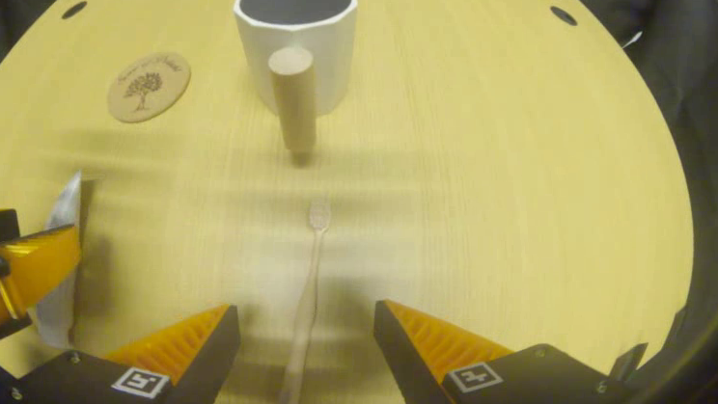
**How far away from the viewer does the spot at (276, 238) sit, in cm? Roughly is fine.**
As far as I can tell, the spot at (276, 238) is 20 centimeters from the camera.

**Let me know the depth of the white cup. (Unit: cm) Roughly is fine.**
The range from the camera to the white cup is 14 centimeters.

